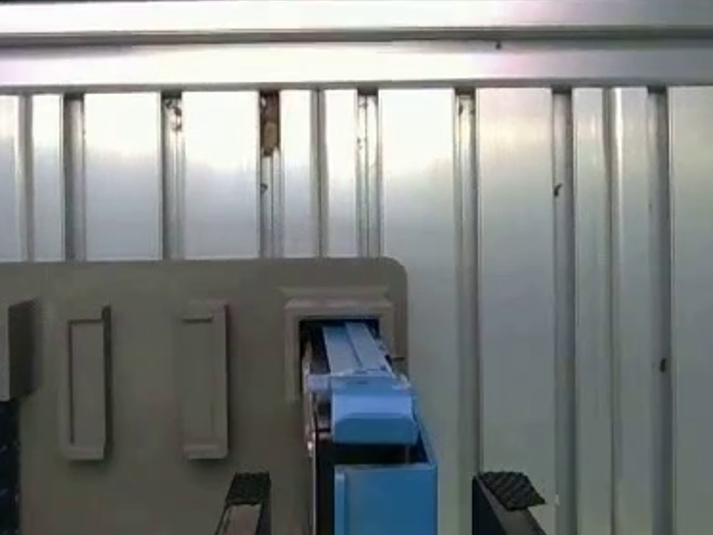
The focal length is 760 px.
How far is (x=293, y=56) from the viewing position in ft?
1.003

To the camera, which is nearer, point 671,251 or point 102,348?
point 102,348

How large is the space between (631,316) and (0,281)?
256 millimetres

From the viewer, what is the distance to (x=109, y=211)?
0.305m

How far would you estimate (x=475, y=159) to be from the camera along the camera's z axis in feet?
1.033

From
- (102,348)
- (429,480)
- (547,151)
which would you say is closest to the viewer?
(429,480)

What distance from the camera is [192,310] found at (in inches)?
11.54

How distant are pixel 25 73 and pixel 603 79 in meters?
0.237

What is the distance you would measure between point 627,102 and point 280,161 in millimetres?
146

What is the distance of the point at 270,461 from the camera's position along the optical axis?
0.305m

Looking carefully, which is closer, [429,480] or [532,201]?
[429,480]

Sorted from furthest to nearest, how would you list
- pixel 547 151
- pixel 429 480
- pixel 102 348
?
pixel 547 151 → pixel 102 348 → pixel 429 480

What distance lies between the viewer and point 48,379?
300mm

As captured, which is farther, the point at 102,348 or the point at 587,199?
the point at 587,199

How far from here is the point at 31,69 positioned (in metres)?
0.300

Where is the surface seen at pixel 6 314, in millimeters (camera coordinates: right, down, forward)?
(-129, 17, 276)

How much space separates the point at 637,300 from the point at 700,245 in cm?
3.5

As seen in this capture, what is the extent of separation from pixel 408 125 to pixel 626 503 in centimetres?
18.0

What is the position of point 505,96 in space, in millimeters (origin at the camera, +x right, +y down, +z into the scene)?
(61, -71, 311)

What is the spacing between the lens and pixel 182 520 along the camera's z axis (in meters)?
0.306

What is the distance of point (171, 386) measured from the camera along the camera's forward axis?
11.88 inches

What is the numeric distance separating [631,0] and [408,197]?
0.123 metres

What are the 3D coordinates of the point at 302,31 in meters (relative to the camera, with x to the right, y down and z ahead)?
(-0.022, -0.097, 0.303)
